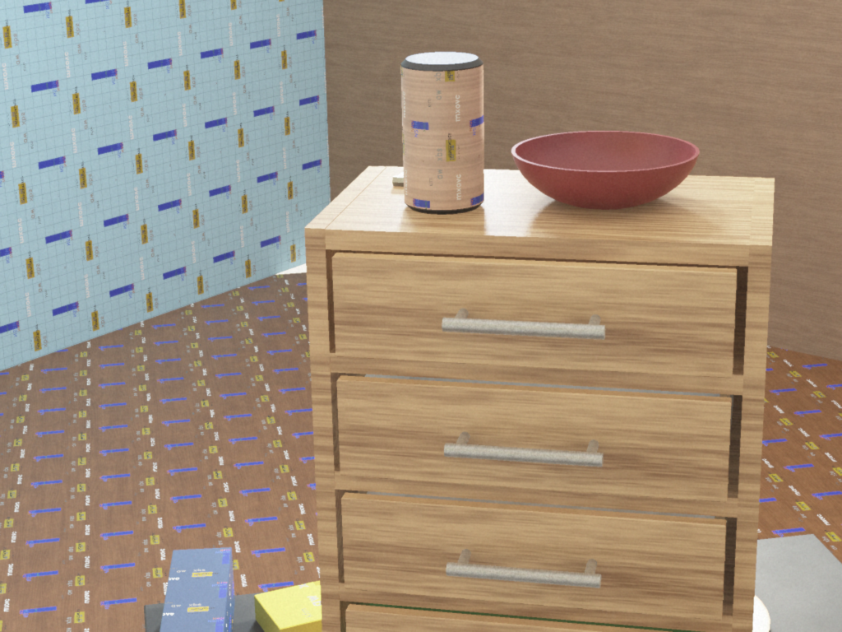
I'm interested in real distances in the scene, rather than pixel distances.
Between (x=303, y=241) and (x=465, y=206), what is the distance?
16.605 ft

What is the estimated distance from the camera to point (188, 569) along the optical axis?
1.760 m

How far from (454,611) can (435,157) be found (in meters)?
0.469

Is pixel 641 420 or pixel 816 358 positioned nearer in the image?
pixel 641 420

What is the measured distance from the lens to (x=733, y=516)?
4.253 feet

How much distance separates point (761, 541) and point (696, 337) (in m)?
0.772

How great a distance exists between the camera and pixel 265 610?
175.0 centimetres

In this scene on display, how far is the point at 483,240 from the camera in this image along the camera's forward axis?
4.161 feet

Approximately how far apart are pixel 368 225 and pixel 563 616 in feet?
1.187

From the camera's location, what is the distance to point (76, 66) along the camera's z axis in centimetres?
532.6

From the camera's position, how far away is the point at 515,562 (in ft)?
4.383

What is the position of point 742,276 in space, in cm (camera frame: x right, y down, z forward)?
(28.4, -3.5, 145.3)

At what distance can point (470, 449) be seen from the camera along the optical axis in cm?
127.5

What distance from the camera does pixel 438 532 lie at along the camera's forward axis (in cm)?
134.2

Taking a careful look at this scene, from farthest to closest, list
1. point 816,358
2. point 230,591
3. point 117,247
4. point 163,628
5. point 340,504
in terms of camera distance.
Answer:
point 117,247 → point 816,358 → point 230,591 → point 163,628 → point 340,504

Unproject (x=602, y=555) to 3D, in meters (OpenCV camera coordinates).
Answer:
(0.146, 0.193, 1.318)

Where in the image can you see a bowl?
(604, 158)

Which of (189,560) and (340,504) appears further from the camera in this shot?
(189,560)
